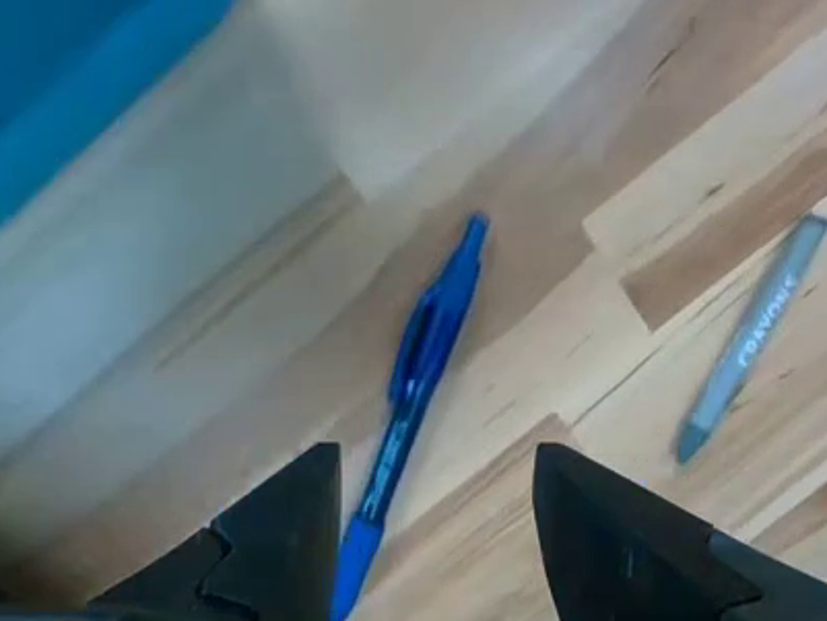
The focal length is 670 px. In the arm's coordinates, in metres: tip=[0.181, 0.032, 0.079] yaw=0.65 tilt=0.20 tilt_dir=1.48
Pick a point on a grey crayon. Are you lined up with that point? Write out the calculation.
Grey crayon: at (784, 279)
Where the gripper would land: (379, 361)
Error right in the image ≈ 0.132 m
Error up in the image ≈ 0.023 m
Image right, in the arm's axes = (cos(yaw), sin(yaw)) = (cos(0.65), sin(0.65)) = (0.796, 0.605)
Image up, in the arm's axes = (-sin(yaw), cos(yaw)) = (-0.605, 0.796)
Move = error right * image right + error up * image up = 0.132 * (0.796, 0.605) + 0.023 * (-0.605, 0.796) = (0.091, 0.098) m
Goal = tip + move = (0.181, 0.032) + (0.091, 0.098) = (0.272, 0.130) m
Distance to move = sqrt(0.091^2 + 0.098^2) = 0.134 m
Lined up (within 0.02 m)? 0.134 >= 0.02, so no
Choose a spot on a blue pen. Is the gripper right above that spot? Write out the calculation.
Blue pen: at (446, 302)
Where the gripper would land: (379, 361)
Error right in the image ≈ 0.020 m
Error up in the image ≈ 0.018 m
Image right, in the arm's axes = (cos(yaw), sin(yaw)) = (cos(0.65), sin(0.65)) = (0.796, 0.605)
Image up, in the arm's axes = (-sin(yaw), cos(yaw)) = (-0.605, 0.796)
Move = error right * image right + error up * image up = 0.020 * (0.796, 0.605) + 0.018 * (-0.605, 0.796) = (0.005, 0.026) m
Goal = tip + move = (0.181, 0.032) + (0.005, 0.026) = (0.186, 0.058) m
Distance to move = sqrt(0.005^2 + 0.026^2) = 0.026 m
Lined up (within 0.02 m)? 0.026 >= 0.02, so no
